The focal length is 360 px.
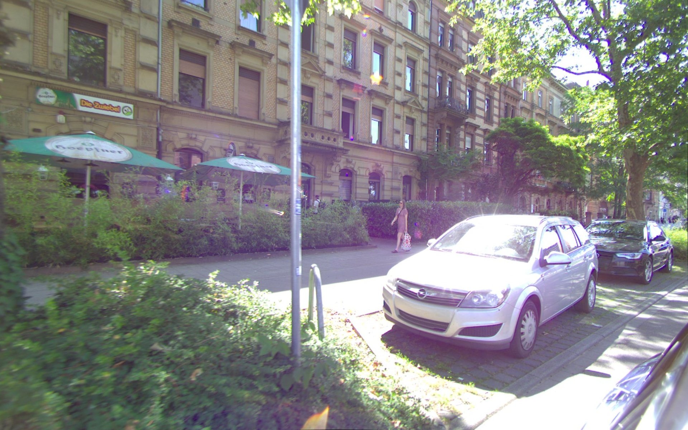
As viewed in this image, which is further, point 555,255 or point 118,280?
point 118,280

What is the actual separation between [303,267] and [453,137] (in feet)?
70.5

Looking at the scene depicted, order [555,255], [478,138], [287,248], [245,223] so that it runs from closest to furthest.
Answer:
[555,255], [245,223], [287,248], [478,138]

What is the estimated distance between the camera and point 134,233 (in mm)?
7753

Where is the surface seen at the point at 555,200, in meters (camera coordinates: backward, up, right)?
(-40.60, 1.11, 24.66)

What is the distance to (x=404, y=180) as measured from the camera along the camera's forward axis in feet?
77.3

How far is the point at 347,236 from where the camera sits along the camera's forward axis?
11.8m

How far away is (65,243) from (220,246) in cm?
315

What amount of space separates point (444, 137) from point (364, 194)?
8.90 metres

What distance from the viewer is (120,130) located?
12.6 m

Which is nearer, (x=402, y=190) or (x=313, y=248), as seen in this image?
(x=313, y=248)

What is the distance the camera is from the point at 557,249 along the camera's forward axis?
4.47m

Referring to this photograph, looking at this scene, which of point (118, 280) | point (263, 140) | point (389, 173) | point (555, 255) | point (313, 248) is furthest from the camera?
point (389, 173)

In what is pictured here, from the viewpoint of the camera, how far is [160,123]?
13.5 meters

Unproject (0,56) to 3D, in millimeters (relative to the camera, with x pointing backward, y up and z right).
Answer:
(-2160, 903, -2054)

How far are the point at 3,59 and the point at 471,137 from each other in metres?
29.8

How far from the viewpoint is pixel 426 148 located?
24484 mm

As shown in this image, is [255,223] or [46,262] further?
[255,223]

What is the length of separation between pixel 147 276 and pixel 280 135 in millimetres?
10825

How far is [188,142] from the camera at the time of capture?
46.7ft

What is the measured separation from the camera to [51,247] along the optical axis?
6.75 meters

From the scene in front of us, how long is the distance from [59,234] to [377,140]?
17907mm

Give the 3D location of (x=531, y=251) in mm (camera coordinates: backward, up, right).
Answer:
(-4368, -482, 2366)
